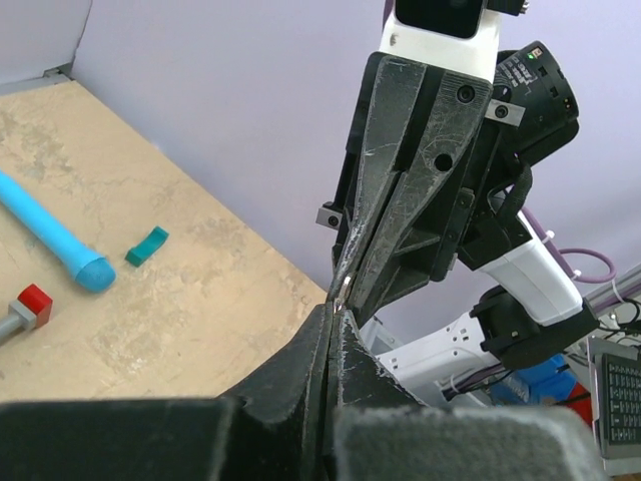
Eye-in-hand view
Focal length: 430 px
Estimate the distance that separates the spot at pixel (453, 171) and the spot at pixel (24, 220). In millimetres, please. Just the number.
646
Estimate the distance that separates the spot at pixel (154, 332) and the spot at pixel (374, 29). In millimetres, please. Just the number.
575
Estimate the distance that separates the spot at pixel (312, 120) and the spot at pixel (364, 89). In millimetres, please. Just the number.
595
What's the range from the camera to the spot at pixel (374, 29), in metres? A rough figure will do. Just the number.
0.67
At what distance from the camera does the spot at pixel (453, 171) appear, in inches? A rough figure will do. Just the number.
8
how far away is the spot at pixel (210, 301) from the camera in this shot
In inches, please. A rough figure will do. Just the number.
30
